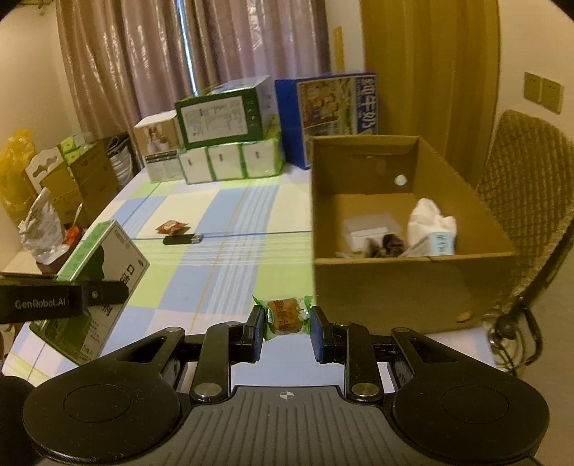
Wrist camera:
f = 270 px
Which one is farther, camera-wise: the white crumpled cloth at (430,222) or the open cardboard box at (394,283)?
The white crumpled cloth.

what depth is the pale flat packet at (369,229) at
Measure in cm.
43.2 cm.

The small wrapped snack at (285,315) or the surface at (276,22): which one is nearer the camera?
The small wrapped snack at (285,315).

which of the surface at (403,148) and the surface at (223,38) does the camera see from farther away
The surface at (223,38).

Compute the depth of the surface at (486,202) in camera coordinates. Measure in cm.
72.5 cm.

I'd like to know the distance between the white crumpled cloth at (430,222) and the surface at (452,291). Measure in cm.
15.2 cm.

